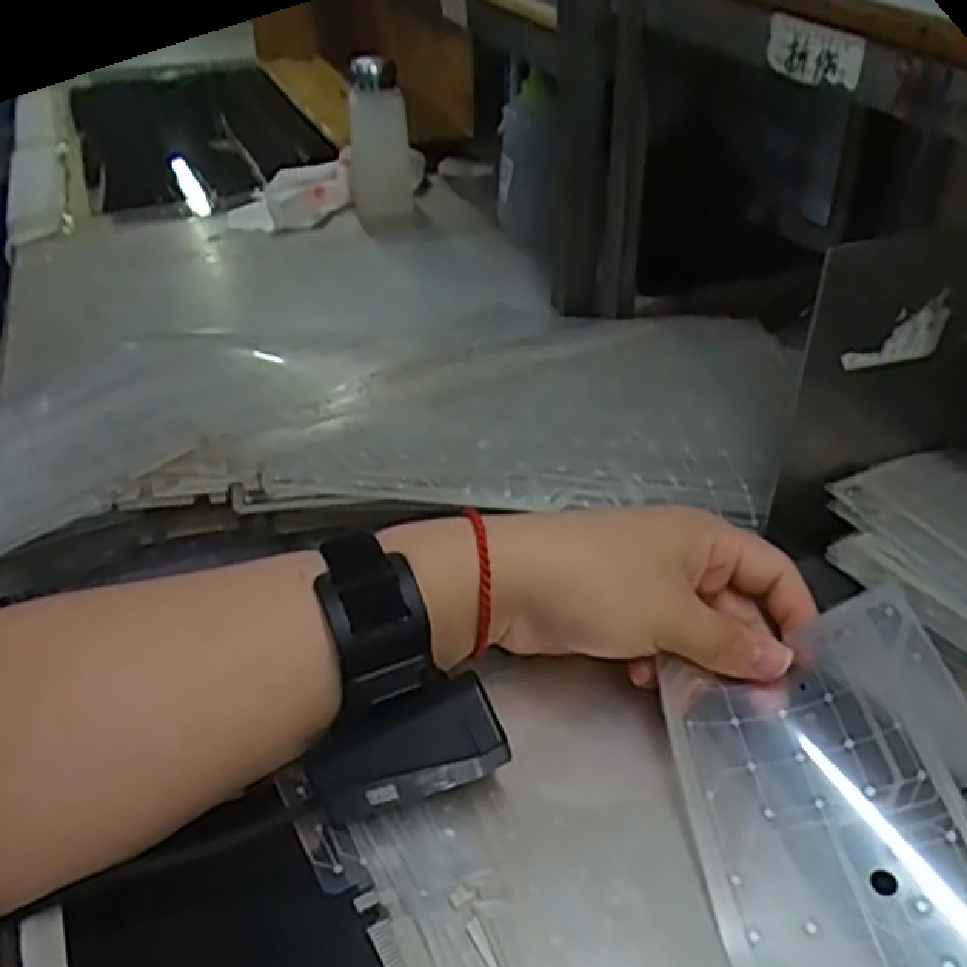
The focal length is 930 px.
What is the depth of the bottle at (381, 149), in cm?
86.6
